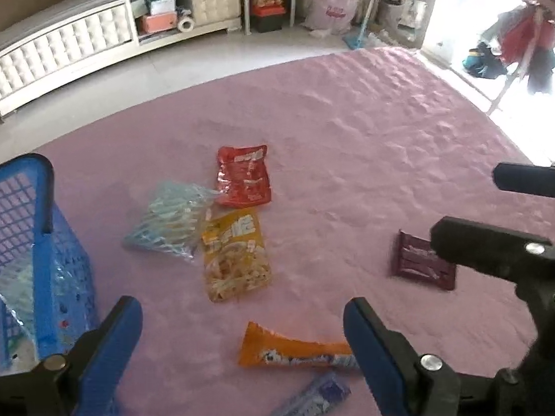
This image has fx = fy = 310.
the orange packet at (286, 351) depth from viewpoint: 225 mm
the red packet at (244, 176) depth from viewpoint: 346 mm
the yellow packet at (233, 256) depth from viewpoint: 287 mm
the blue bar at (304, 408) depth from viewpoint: 198 mm
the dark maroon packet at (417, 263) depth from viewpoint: 275 mm
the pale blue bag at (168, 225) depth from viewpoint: 284 mm
